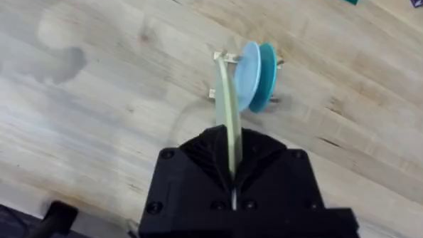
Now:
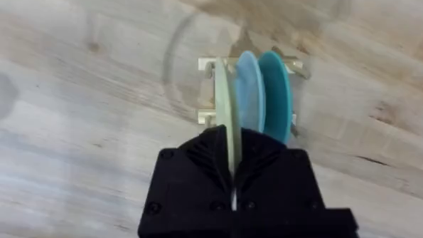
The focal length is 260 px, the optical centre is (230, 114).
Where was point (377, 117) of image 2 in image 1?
[331, 109]
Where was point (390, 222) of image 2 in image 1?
[347, 198]
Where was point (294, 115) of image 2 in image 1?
[276, 103]
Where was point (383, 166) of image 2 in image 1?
[338, 147]
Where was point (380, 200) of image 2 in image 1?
[338, 177]
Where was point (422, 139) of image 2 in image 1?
[363, 128]
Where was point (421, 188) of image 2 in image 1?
[367, 169]
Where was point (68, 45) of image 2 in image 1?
[127, 35]
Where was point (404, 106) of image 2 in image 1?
[348, 102]
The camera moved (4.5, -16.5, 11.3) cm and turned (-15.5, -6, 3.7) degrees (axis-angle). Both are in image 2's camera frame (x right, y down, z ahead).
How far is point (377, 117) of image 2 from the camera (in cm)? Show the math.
Same point in image 1: (331, 109)
Lens distortion: small
With the camera's turn undone = (331, 109) rotated by (15.5, 6, -3.7) degrees = (367, 26)
Parallax in y = 26 − 117 = -91 px
Pixels from centre = 26 − 114 = -88 px
Depth = (focal length × move down − pixels from centre × move ahead) / parallax = (260 × (-16.5) − (-88) × 11.3) / (-91) = (-4290 − (-994.4)) / (-91) = -3295.6 / (-91) = 36.2 cm
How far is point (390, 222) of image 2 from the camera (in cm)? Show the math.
Same point in image 1: (347, 198)
Lens distortion: small
With the camera's turn undone = (347, 198) rotated by (15.5, 6, -3.7) degrees = (378, 119)
Parallax in y = 119 − 222 = -103 px
Pixels from centre = 119 − 114 = 5 px
Depth = (focal length × move down − pixels from centre × move ahead) / parallax = (260 × (-16.5) − 5 × 11.3) / (-103) = (-4290 − 56.5) / (-103) = -4346.5 / (-103) = 42.2 cm
